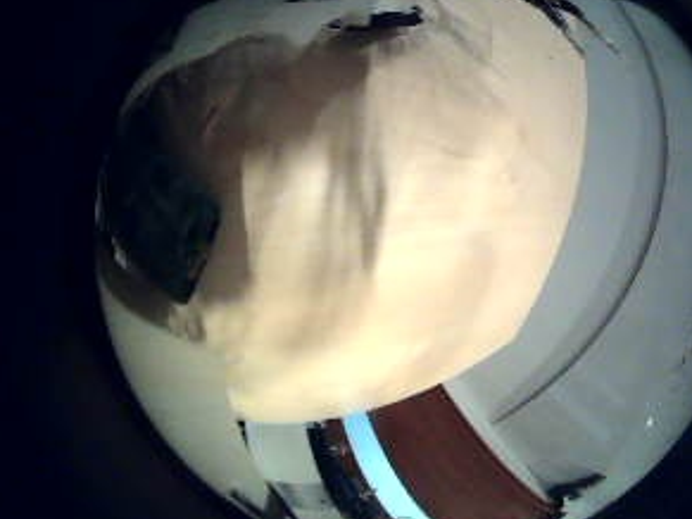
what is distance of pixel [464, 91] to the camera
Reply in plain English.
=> The distance from the camera to pixel [464, 91] is 1.6 in.
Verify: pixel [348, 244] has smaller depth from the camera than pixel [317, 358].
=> Yes.
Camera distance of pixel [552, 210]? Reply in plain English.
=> The z-distance from the camera to pixel [552, 210] is 3.0 in.
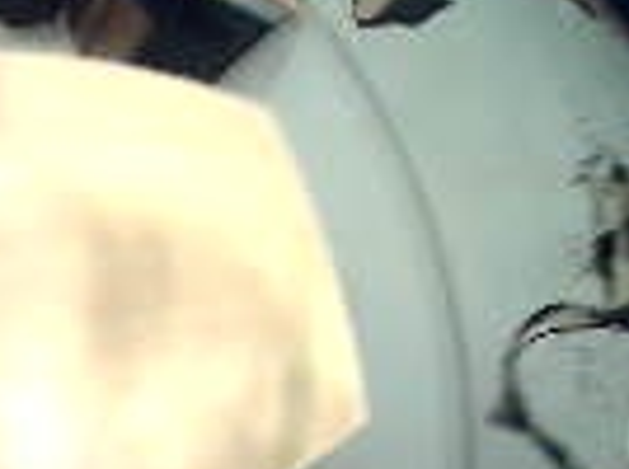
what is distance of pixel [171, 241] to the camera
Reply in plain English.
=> The distance from the camera to pixel [171, 241] is 19.2 in.
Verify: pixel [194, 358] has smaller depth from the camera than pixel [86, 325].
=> No.
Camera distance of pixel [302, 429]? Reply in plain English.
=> The z-distance from the camera to pixel [302, 429] is 22.9 in.
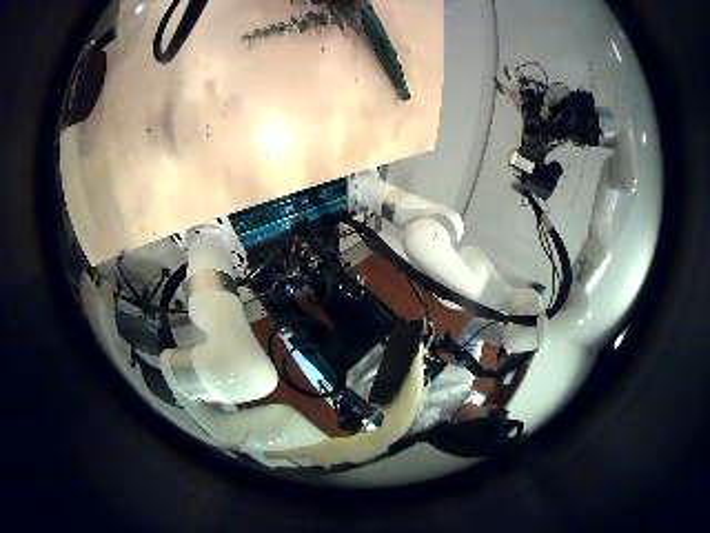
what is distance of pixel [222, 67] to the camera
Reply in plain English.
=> The distance from the camera to pixel [222, 67] is 7.0 in.
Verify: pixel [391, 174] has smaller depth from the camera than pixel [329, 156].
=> No.
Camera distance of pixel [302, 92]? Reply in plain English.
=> The z-distance from the camera to pixel [302, 92] is 11.0 in.
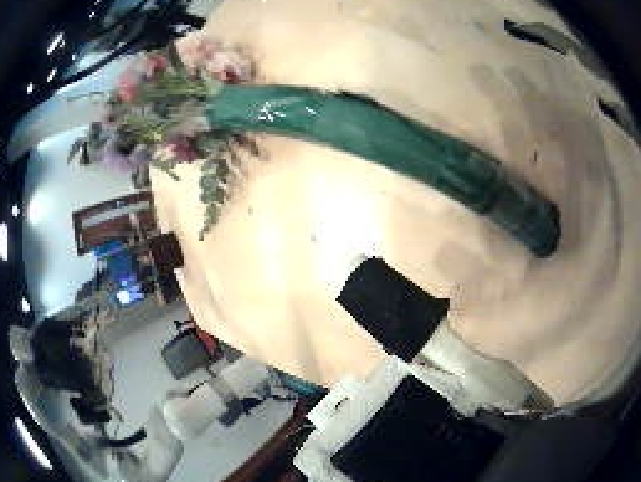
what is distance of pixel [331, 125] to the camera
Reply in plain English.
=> The distance from the camera to pixel [331, 125] is 3.8 in.
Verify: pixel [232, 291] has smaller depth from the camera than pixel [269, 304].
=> No.
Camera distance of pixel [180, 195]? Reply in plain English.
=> The z-distance from the camera to pixel [180, 195] is 14.9 in.
